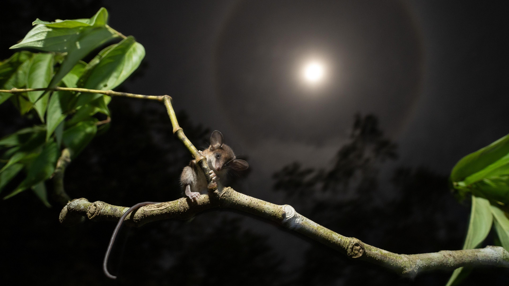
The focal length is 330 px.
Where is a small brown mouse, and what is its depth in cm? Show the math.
Position in the image: (216, 165)
Edge pixels: (184, 192), (231, 148)
Size in pixels = sqrt((231 - 184)^2 + (192 - 148)^2) = 64 px
Real size: about 6.5 cm
Depth = focal length * real size / size in pixels = 330 * 6.5 / 64 = 33.5 cm
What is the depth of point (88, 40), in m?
0.263
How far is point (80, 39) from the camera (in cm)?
26.1
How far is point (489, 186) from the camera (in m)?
0.348
